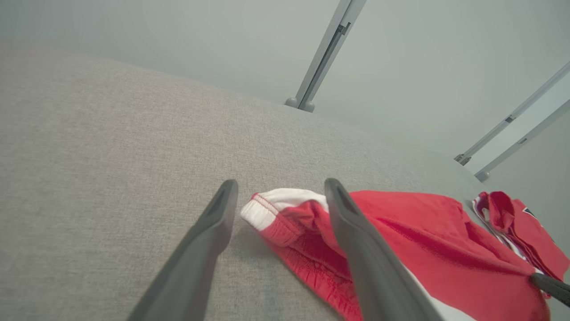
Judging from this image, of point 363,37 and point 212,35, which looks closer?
point 212,35

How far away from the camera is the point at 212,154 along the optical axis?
8.75 inches

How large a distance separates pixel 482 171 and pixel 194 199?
137.4 centimetres

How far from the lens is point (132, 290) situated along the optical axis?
0.123 metres

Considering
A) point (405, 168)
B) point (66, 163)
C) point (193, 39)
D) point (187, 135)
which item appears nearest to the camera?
point (66, 163)

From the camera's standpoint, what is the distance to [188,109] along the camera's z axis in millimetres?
267

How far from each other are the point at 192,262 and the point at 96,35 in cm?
69.4

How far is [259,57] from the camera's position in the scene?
24.77 inches

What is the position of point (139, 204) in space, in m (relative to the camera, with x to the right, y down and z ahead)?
(-0.105, 0.036, 0.159)

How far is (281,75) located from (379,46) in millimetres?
319

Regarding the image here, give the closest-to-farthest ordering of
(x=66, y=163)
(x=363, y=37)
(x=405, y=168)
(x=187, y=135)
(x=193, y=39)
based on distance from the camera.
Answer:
(x=66, y=163)
(x=187, y=135)
(x=405, y=168)
(x=193, y=39)
(x=363, y=37)

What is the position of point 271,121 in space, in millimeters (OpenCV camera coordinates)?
(-17, -48, 320)

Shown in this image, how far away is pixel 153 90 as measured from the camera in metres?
0.273

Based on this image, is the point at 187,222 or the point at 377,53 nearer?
the point at 187,222

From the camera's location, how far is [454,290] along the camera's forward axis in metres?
0.176

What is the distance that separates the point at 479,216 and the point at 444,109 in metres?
0.723

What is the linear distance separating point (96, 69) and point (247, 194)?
25.4cm

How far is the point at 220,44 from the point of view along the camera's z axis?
584 mm

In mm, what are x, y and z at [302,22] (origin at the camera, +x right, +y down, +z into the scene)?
(52, -356, 585)

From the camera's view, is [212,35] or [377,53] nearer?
[212,35]

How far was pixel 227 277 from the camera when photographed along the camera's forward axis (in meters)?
0.147

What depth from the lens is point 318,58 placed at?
66.5cm

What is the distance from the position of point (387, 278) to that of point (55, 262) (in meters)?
0.170
